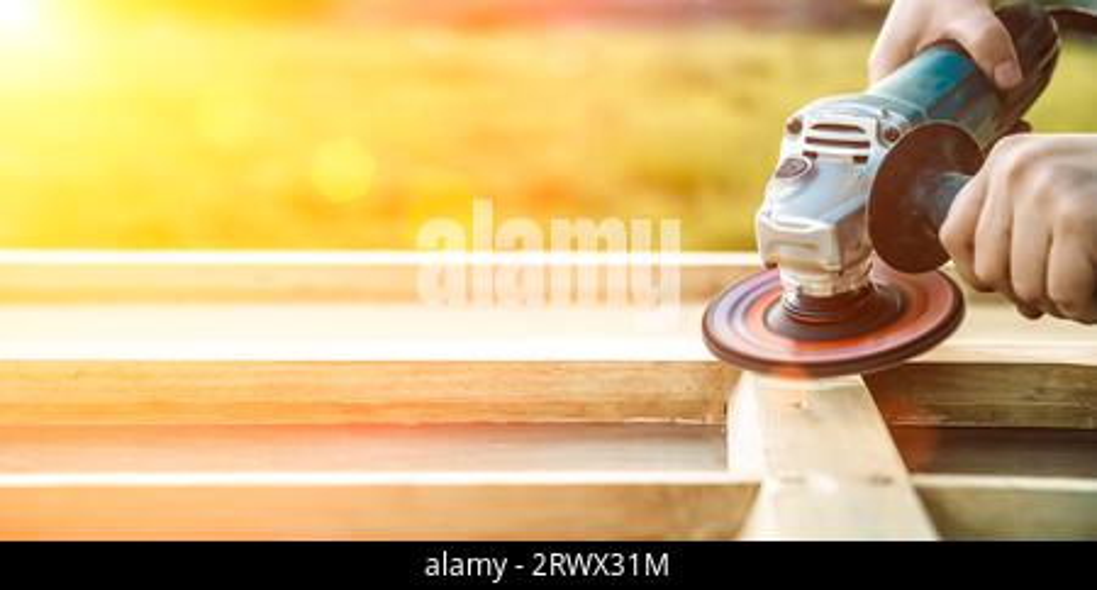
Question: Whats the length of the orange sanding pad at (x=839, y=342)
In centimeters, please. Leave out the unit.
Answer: 12.5

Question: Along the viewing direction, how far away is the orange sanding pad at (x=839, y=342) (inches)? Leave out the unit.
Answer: 36.6

